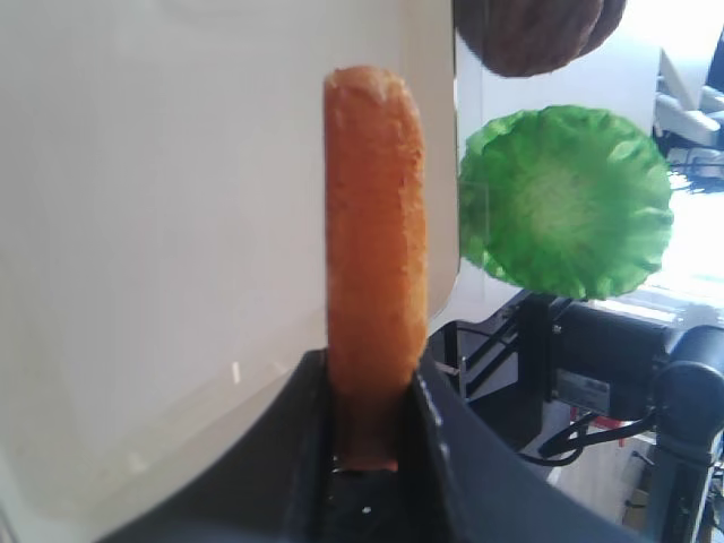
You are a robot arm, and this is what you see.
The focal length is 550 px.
From where the camera sits, does the spot at pixel (x=198, y=459) lie nearer than the spot at pixel (x=526, y=467)?
no

Check: the spot at pixel (x=257, y=267) nearer than 4.8 inches to camera?
no

How far away from the viewer does the spot at pixel (x=483, y=375) sit?
roughly 21.3 inches

Range to the spot at pixel (x=510, y=327)?
roughly 21.5 inches

camera to the spot at pixel (x=550, y=518) distance pls
roughly 2.4 inches

Say the depth of the spot at pixel (x=61, y=48).
roughly 7.0 inches

If you stretched a string from the spot at pixel (x=526, y=467) straight to the spot at pixel (x=198, y=459), how long would it be?
roughly 7.6 inches

What's the straight distance from the spot at pixel (x=257, y=267) over to the spot at pixel (x=550, y=518)?
roughly 8.0 inches

